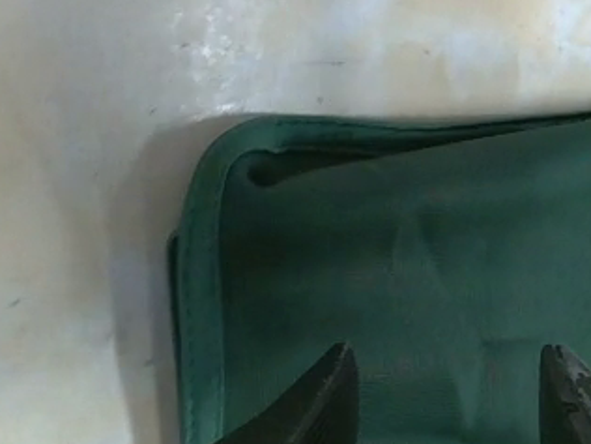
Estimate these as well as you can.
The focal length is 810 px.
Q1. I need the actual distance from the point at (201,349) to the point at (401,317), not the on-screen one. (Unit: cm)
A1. 5.1 cm

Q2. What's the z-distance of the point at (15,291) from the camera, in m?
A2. 0.153 m

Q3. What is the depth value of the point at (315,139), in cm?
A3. 17.2 cm

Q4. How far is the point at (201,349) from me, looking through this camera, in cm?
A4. 16.9 cm

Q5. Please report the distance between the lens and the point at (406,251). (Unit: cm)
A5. 19.0 cm

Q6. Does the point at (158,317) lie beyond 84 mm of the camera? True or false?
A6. True

